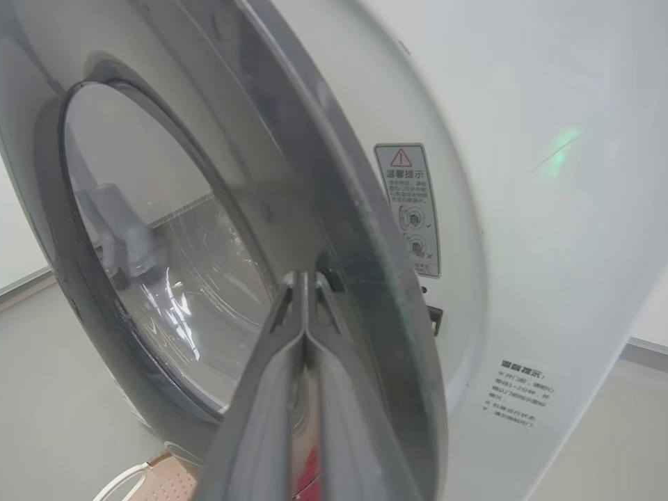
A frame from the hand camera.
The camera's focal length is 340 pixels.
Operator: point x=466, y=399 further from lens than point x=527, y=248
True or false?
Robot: true
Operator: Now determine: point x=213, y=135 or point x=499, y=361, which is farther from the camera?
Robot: point x=499, y=361
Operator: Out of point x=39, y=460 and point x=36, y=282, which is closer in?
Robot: point x=39, y=460
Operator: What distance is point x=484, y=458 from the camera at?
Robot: about 21.2 centimeters
